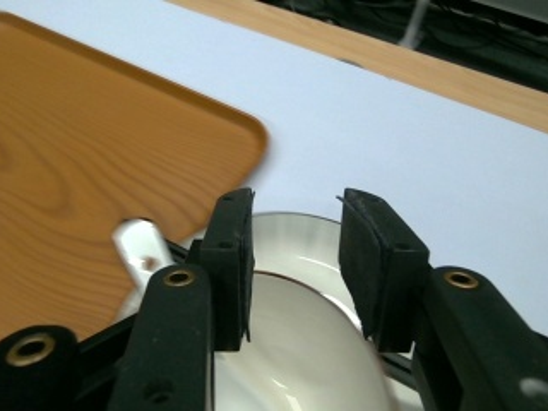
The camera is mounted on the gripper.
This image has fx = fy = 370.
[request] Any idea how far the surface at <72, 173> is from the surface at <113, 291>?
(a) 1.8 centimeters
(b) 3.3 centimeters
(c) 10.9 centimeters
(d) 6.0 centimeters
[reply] c
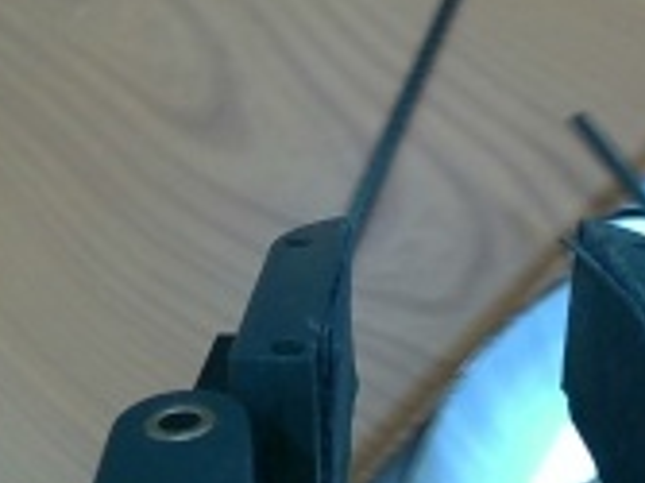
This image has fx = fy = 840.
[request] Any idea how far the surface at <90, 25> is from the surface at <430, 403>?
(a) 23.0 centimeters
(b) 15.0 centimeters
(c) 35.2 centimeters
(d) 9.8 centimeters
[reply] b
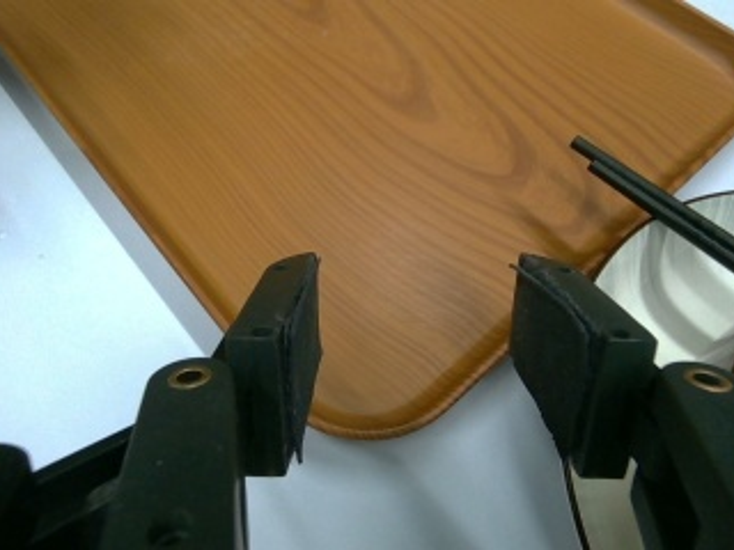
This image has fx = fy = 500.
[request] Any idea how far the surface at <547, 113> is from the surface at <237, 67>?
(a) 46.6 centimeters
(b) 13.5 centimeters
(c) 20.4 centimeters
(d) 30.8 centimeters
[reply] b
